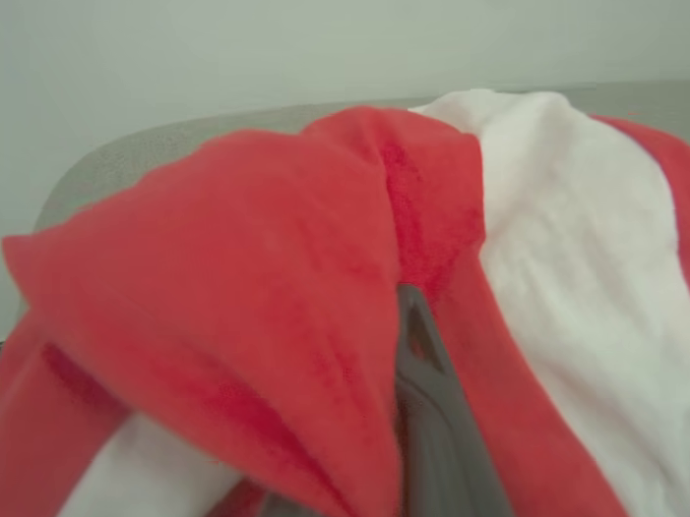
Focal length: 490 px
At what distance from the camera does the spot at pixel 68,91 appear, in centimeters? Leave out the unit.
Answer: 40.5
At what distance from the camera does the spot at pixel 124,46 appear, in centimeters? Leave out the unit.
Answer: 39.0
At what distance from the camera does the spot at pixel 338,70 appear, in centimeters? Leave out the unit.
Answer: 43.4
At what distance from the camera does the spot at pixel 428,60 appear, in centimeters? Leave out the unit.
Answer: 44.3
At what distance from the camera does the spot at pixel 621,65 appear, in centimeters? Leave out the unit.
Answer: 47.9
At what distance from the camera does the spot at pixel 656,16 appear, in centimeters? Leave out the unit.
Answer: 44.9
